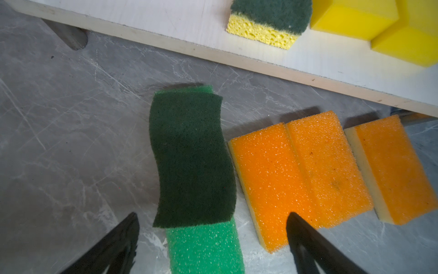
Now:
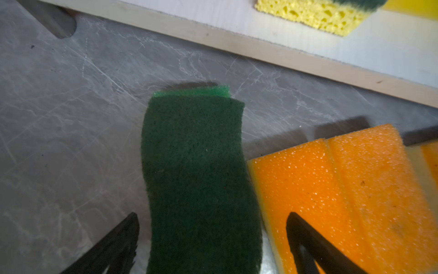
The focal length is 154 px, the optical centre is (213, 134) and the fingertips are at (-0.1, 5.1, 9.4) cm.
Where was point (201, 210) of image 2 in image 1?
[193, 168]
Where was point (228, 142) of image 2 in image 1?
[211, 123]
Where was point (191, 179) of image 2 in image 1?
[186, 149]
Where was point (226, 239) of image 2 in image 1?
[211, 187]
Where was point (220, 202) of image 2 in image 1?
[206, 163]
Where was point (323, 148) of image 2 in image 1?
[283, 129]
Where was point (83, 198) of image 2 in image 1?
[102, 175]
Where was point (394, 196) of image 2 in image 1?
[333, 162]
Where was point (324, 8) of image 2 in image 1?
[270, 32]
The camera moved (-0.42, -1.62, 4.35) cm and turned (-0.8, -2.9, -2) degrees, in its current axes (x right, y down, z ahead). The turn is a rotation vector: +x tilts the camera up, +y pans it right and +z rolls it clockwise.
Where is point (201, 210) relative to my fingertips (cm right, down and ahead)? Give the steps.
Match in image 1: (193, 168)
Lens distortion: small
With the camera's turn undone = (193, 168) rotated by (0.8, 2.9, 2) degrees = (200, 165)
Parallax in y = 165 − 210 = -45 px
Pixels from centre = 165 − 134 = 31 px
Depth = (focal length × move down − pixels from centre × move ahead) ÷ parallax = (154 × (-1.62) − 31 × 4.35) ÷ (-45) = (-249.48 − 134.85) ÷ (-45) = -384.33 ÷ (-45) = 8.5 cm
Right of the camera ≈ -0.7 cm
Down from the camera ≈ 3.9 cm
From the fingertips = (right, down, depth) − fingertips = (-0.7, 3.9, 8.5) − (-0.1, 5.1, 9.4) = (-0.6, -1.2, -0.9) cm
Between the fingers? maybe
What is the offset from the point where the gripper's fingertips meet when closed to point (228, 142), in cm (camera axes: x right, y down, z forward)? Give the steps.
Match in image 1: (211, 123)
Lens distortion: small, but non-square pixels can throw off triangulation
Depth by eye ≈ 10.4 cm
Right of the camera = (x − centre x) × depth ÷ focal length = (228 − 213) × 10.4 ÷ 154 = 1.0 cm
Down from the camera = (y − centre y) × depth ÷ focal length = (142 − 134) × 10.4 ÷ 154 = 0.5 cm
From the fingertips = (right, down, depth) − fingertips = (1.0, 0.5, 10.4) − (-0.1, 5.1, 9.4) = (1.1, -4.6, 1.0) cm
Between the fingers? no
